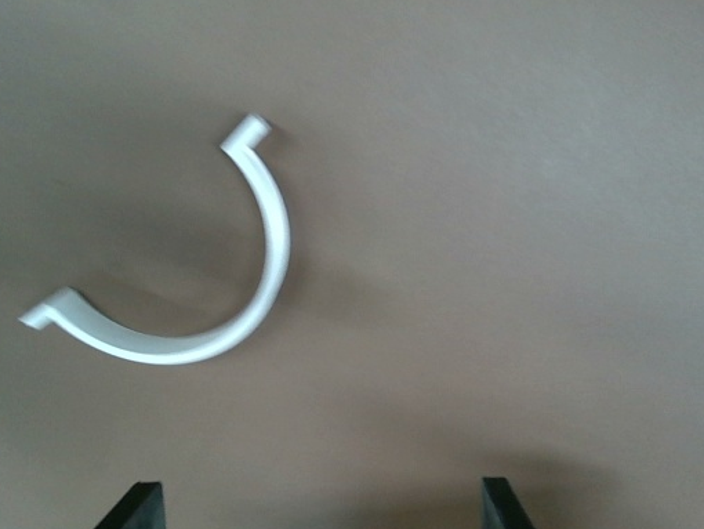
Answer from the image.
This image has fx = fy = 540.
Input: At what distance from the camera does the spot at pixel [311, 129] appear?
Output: 12.6 in.
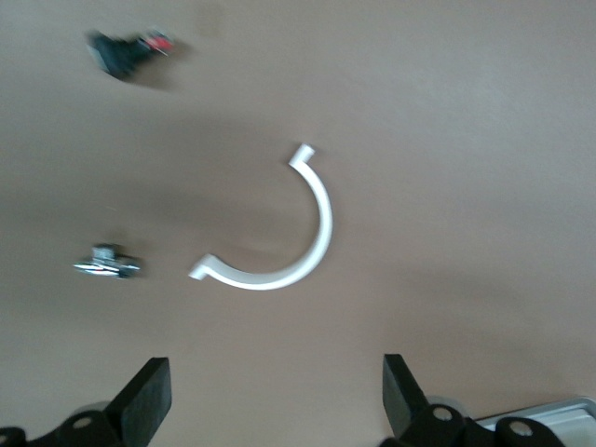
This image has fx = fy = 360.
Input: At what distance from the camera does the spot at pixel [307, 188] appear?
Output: 15.4 in.
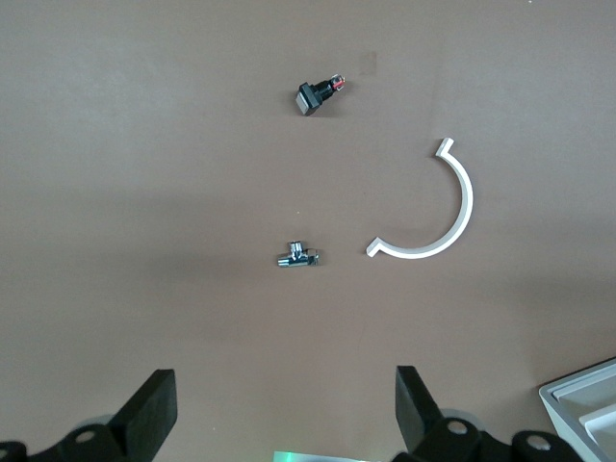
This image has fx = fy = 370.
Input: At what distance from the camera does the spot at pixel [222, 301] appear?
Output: 23.1 in.
